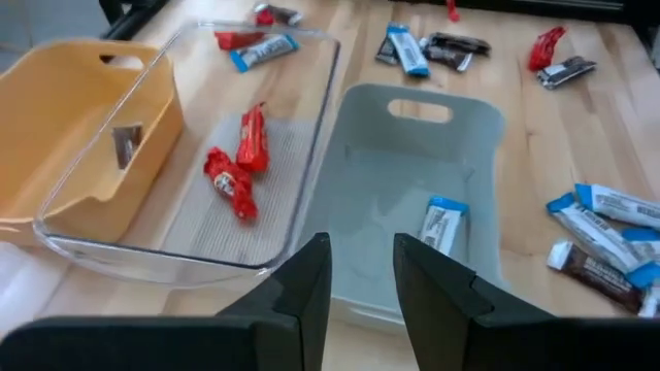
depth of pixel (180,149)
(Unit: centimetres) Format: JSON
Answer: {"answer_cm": 35.7}
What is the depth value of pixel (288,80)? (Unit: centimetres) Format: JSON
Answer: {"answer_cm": 42.5}
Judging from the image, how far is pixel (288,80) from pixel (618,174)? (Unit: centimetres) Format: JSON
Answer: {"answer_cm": 38.2}
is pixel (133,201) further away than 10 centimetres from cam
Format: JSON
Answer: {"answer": true}
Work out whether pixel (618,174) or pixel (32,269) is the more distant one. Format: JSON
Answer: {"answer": "pixel (618,174)"}
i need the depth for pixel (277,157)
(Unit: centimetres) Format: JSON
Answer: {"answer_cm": 35.3}
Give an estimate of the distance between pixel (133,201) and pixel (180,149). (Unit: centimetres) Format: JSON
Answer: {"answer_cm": 8.2}
